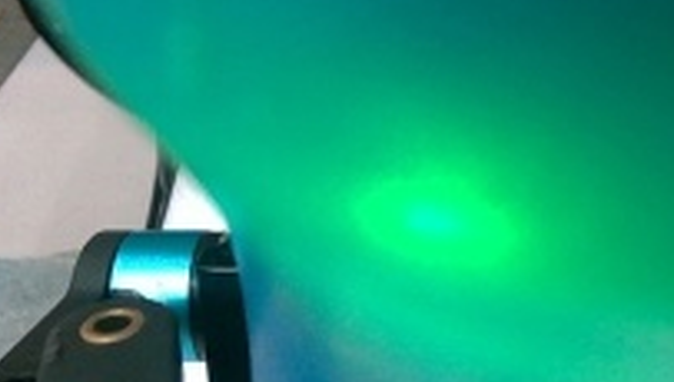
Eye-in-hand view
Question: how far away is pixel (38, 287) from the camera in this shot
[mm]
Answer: 380 millimeters from the camera.

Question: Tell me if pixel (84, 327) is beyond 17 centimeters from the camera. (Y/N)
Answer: N.

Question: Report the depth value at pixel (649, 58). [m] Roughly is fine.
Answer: Pixel (649, 58) sits about 0.05 meters away.

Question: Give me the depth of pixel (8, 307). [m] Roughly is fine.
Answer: Pixel (8, 307) sits about 0.37 meters away.

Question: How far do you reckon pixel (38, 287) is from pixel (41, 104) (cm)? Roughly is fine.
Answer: Around 121 centimeters.

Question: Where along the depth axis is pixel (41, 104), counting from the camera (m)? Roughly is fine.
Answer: The camera is 1.49 meters from pixel (41, 104).

